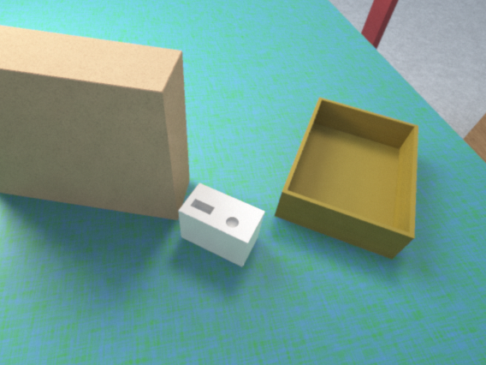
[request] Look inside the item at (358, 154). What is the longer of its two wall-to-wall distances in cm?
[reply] 20.8 centimetres
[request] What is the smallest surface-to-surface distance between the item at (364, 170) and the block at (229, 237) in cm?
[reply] 4.2 centimetres
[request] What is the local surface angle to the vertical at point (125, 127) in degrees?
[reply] 0 deg
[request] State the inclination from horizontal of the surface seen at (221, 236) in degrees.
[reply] 90 deg
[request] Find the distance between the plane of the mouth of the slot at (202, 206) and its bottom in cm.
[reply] 1.2 centimetres
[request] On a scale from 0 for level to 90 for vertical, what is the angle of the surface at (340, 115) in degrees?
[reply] 90 deg
